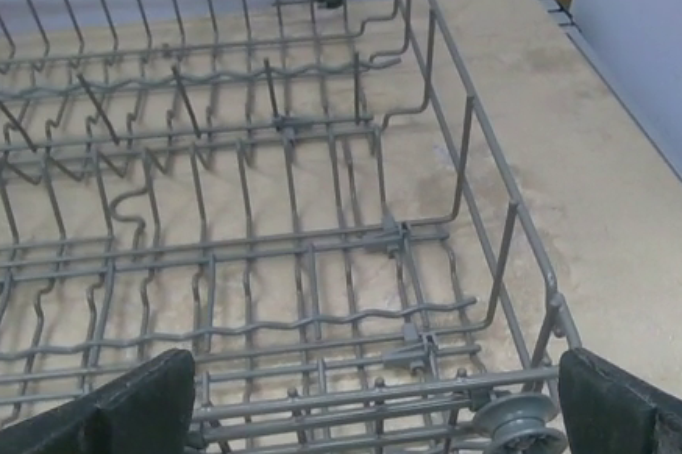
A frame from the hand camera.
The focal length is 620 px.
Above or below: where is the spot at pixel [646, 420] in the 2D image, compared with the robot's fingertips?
below

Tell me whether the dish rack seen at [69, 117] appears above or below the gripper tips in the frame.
above

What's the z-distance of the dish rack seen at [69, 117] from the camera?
0.467 m

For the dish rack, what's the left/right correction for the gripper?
0.237 m left

